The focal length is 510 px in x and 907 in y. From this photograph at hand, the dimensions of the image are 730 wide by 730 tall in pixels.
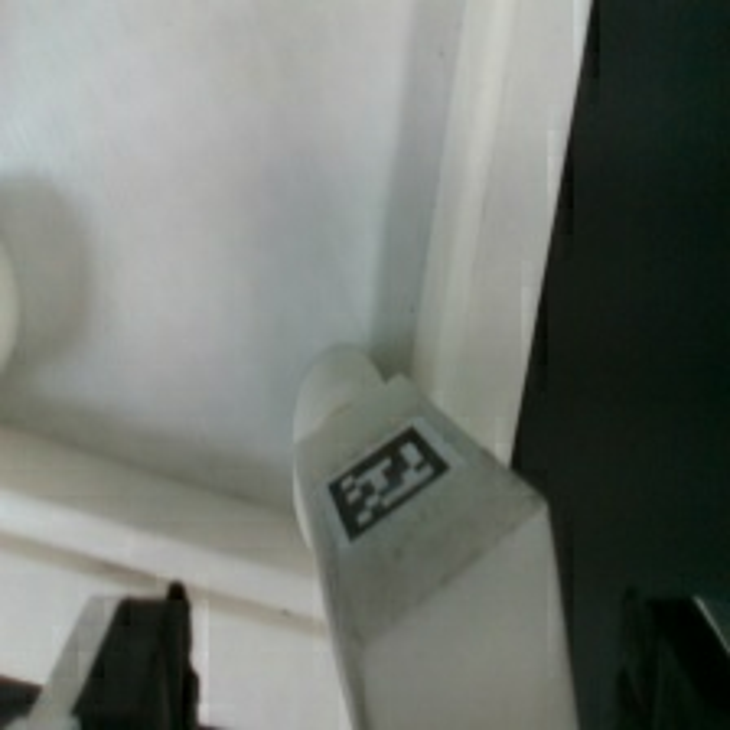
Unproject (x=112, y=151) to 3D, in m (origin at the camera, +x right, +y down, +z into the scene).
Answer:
(-0.074, -0.033, 0.147)

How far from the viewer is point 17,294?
14.8 centimetres

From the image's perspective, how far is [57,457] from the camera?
14.8 centimetres

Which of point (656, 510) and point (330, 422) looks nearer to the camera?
point (330, 422)

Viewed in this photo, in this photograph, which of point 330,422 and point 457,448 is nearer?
point 457,448

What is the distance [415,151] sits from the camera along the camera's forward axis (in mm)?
160

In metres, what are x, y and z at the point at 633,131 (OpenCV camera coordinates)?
(0.088, -0.042, 0.172)

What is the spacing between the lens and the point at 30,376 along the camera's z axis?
0.496 ft

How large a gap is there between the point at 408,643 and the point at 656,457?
0.151 m

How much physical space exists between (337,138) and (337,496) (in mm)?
74

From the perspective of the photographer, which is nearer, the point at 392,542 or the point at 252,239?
the point at 392,542

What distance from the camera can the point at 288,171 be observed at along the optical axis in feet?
0.509

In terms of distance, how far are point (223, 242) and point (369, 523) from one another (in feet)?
0.276

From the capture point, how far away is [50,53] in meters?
0.142

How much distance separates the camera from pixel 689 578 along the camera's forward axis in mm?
197

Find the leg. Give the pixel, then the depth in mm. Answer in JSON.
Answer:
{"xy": [408, 490], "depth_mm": 94}

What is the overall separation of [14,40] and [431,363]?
0.126 metres

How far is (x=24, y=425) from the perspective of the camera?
152mm
